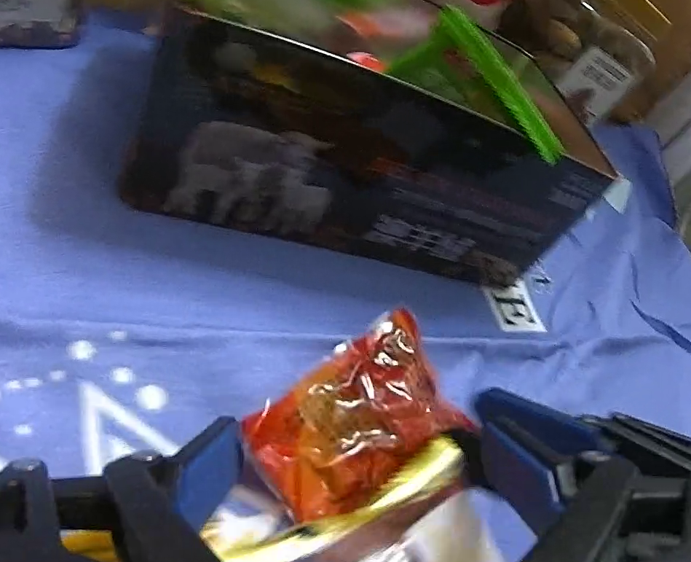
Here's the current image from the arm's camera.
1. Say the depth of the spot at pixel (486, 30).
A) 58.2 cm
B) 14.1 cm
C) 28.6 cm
C
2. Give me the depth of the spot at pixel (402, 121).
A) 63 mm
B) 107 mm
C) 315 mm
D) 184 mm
D
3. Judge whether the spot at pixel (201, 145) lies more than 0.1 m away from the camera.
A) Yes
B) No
A
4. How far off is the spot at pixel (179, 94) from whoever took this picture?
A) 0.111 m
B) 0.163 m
B
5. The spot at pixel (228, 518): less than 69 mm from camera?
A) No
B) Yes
A
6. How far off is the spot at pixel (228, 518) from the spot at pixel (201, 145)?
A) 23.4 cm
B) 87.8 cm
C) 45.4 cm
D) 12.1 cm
D
